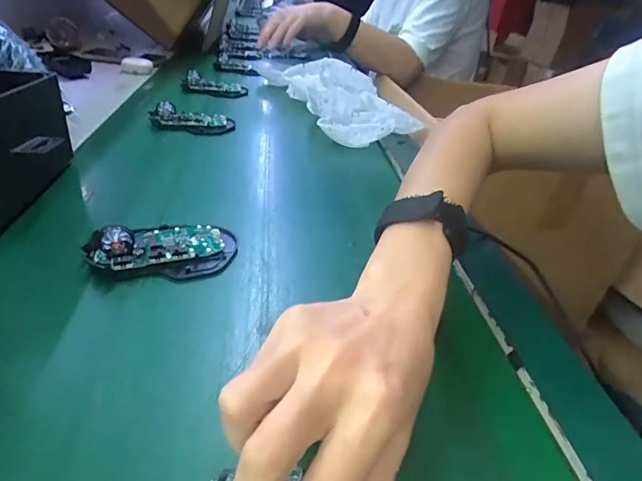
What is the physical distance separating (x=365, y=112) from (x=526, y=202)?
282 mm

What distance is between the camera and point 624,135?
0.249 metres

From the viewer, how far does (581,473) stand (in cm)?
24.1

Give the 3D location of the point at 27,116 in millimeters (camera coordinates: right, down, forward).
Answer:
(-315, -133, 447)

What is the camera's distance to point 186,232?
0.370 metres

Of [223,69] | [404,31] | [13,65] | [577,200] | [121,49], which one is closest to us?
[13,65]

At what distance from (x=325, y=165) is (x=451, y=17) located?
111.3 cm

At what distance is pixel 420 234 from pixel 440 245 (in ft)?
0.043

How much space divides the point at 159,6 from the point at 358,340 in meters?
1.138

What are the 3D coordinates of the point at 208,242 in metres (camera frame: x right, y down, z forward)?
(-0.098, 0.002, 0.363)

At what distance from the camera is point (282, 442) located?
0.468ft

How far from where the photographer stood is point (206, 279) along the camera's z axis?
33.2 centimetres

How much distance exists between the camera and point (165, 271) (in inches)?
13.05

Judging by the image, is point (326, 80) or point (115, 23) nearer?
point (326, 80)

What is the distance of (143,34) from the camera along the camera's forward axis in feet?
3.652

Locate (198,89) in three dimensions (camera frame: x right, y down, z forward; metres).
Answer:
(-0.232, -0.286, 0.791)

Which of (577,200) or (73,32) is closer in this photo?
(577,200)

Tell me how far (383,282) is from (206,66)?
977mm

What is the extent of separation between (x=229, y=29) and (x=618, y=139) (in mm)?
1660

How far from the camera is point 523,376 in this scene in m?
0.295

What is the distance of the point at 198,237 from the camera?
36.6 centimetres

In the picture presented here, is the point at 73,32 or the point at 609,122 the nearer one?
the point at 609,122

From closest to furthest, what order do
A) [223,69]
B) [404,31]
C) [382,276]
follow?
[382,276], [223,69], [404,31]
